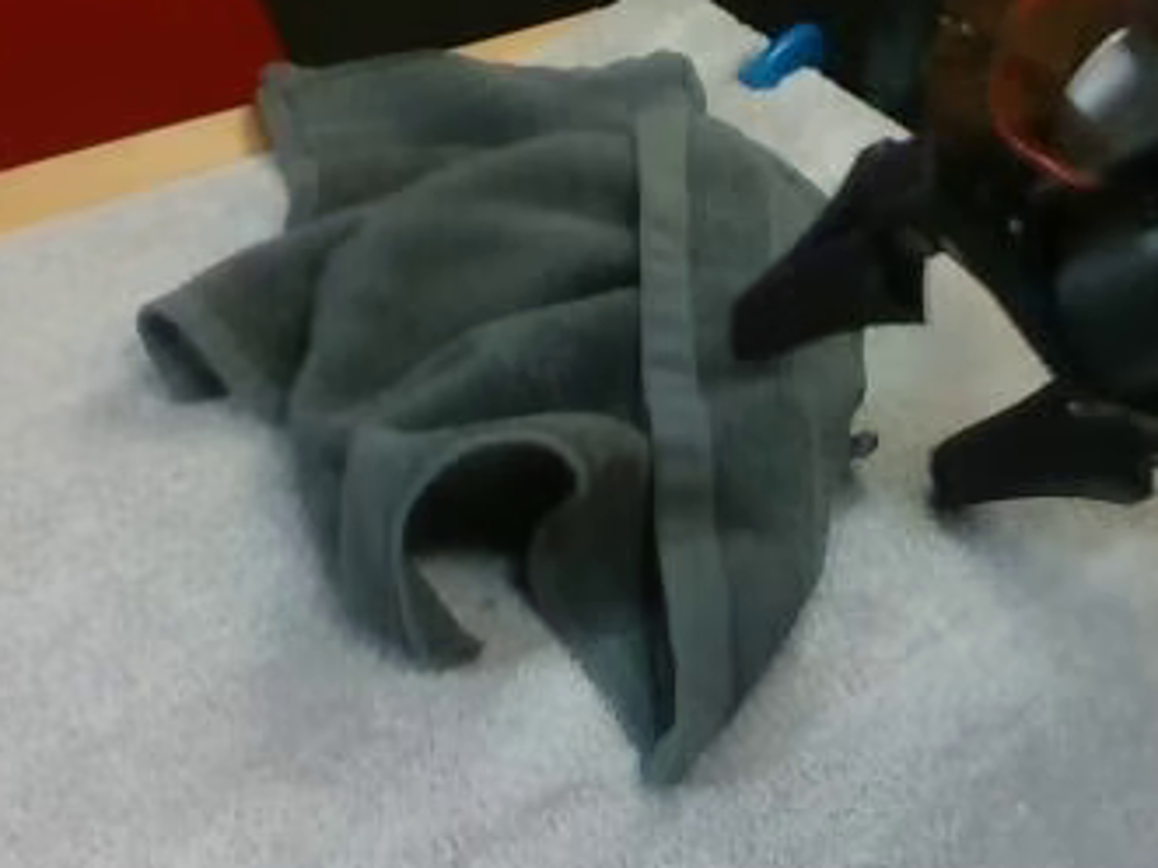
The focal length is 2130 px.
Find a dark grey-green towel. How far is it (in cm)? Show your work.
Pixel: (481, 330)
Edges: (289, 221), (827, 505)
Span in the image = √((827 − 289)² + (505 − 221)²) = 608 px
Actual span ≈ 18.9 cm
Distance = focal length × actual span ÷ span in the image = 2130 × 18.9 ÷ 608 = 66.2 cm
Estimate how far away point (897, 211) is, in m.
0.534
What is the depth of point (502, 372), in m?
0.596
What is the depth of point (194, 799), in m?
0.513
